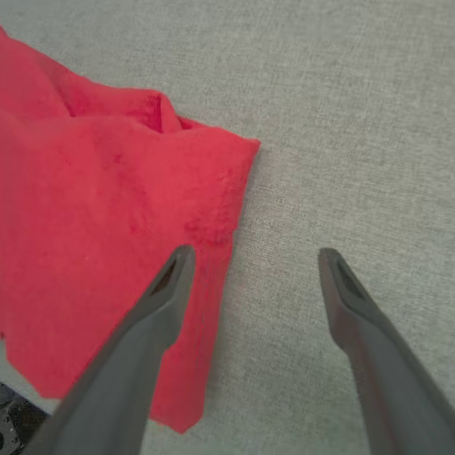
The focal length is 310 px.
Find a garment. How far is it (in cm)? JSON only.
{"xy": [55, 184], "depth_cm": 14.8}
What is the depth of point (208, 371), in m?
0.15
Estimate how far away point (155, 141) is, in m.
0.14
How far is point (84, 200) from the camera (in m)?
0.14
